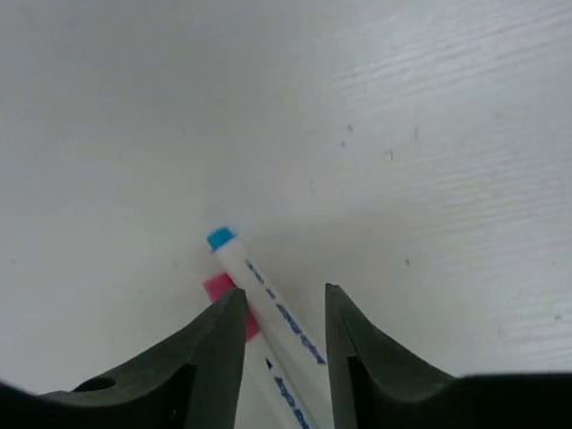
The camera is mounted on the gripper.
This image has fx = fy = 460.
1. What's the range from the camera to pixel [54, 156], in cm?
21.0 centimetres
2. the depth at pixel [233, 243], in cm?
19.7 centimetres
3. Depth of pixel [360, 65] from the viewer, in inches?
7.1 inches
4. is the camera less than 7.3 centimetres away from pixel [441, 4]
No
